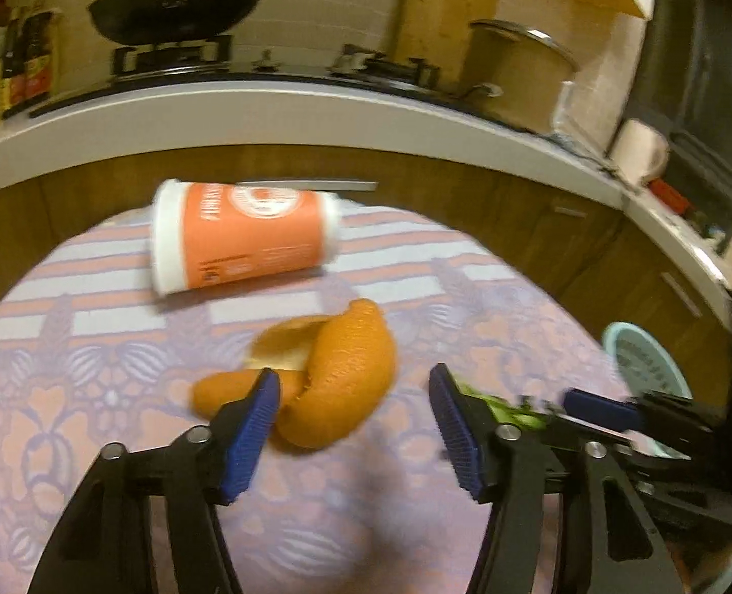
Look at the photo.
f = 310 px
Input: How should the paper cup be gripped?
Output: Grip it gently around its middle so the thin sides don't get crushed.
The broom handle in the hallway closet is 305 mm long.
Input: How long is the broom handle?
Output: The broom handle is 305 mm long.
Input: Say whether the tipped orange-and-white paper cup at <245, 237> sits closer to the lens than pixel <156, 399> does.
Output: no
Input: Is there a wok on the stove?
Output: Yes, a dark wok is on the stove at the back.
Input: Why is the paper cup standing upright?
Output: It isn't; it's lying on its side.
